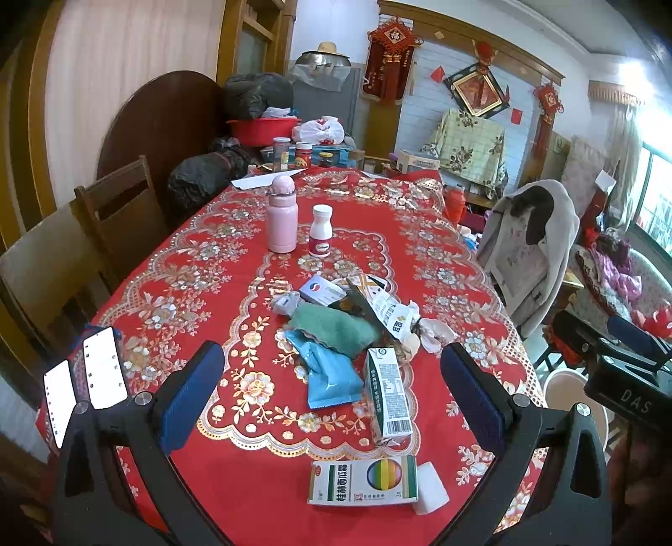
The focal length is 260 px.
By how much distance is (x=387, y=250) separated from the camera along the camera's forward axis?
2.066 ft

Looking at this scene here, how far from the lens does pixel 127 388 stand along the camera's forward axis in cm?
25.1

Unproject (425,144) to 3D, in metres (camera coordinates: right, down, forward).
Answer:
(1.040, -1.457, 2.511)

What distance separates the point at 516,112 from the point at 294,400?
3600 mm

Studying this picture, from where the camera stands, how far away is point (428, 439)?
0.264 meters

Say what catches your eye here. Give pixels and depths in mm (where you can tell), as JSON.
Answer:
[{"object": "white block", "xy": [428, 487], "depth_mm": 182}, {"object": "blue pouch", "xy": [330, 374], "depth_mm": 303}, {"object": "white printed wrapper", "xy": [387, 310]}, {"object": "white pill bottle", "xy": [320, 231], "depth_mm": 537}, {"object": "green-and-white medicine box", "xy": [363, 481], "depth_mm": 187}, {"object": "milk carton", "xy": [387, 397], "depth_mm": 263}]

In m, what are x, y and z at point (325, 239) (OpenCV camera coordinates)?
(-0.014, -0.075, 0.545)

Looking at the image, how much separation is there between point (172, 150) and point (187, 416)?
1309 millimetres

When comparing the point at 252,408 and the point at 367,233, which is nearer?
the point at 252,408

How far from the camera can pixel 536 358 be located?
1.275 metres

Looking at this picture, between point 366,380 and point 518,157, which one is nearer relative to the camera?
point 366,380

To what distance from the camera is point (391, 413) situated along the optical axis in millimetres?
246

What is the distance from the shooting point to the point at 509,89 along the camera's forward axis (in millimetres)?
1922

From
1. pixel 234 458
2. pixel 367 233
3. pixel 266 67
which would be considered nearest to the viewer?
pixel 234 458

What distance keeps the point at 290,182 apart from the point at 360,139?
8.137ft

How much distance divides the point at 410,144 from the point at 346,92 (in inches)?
46.36

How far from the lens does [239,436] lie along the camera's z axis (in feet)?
0.815

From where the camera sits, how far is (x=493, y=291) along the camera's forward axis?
21.18 inches
